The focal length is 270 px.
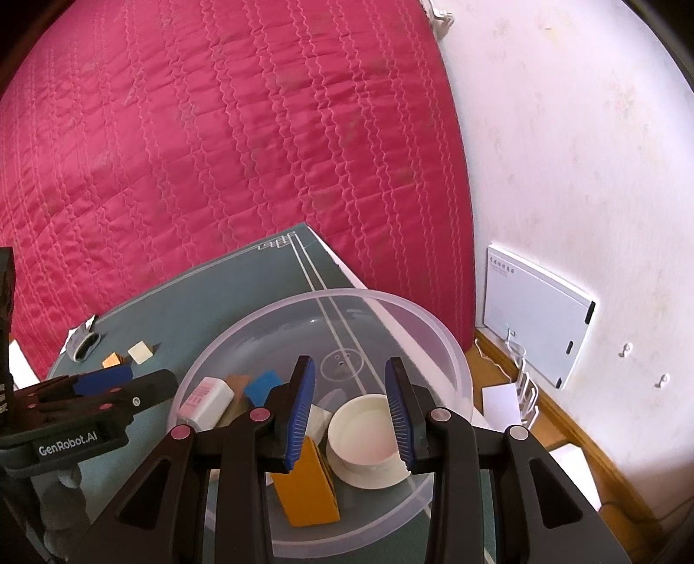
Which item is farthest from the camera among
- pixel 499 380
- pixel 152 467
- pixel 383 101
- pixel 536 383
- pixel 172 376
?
pixel 499 380

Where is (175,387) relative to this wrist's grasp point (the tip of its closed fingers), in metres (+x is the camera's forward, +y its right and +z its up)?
(0.007, -0.110, -0.023)

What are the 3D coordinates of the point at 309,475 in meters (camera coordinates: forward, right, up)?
(0.121, -0.021, -0.100)

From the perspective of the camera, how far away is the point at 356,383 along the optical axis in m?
0.202

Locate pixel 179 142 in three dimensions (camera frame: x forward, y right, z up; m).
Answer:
(0.426, -0.365, 0.327)

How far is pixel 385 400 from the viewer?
0.154 metres

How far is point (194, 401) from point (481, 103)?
0.833 m

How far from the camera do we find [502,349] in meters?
0.845

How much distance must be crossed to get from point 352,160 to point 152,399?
1.990 feet

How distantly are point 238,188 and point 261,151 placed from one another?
0.319ft

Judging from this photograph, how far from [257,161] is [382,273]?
424 mm

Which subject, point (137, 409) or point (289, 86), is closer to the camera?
point (137, 409)

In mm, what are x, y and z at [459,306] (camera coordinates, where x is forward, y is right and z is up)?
(890, 397, -48)

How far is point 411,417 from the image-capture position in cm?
7.7

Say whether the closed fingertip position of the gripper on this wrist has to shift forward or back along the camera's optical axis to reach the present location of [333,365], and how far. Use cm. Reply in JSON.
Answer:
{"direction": "forward", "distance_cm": 9.2}

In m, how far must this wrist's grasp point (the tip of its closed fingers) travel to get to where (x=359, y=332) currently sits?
0.122

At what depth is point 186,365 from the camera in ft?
0.872

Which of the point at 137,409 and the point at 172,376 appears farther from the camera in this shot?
the point at 172,376

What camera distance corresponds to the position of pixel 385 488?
0.127 meters

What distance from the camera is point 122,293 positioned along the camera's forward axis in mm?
503

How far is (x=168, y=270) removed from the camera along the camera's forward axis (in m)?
0.535

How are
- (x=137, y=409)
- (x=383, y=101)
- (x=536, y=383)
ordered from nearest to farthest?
(x=137, y=409) → (x=383, y=101) → (x=536, y=383)

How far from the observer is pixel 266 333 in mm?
255

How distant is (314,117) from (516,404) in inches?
40.81

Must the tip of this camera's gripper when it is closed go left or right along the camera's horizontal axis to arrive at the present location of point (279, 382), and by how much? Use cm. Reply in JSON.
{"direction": "left", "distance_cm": 5.2}

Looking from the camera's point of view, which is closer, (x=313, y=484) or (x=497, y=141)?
(x=313, y=484)

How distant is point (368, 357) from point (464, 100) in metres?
0.753
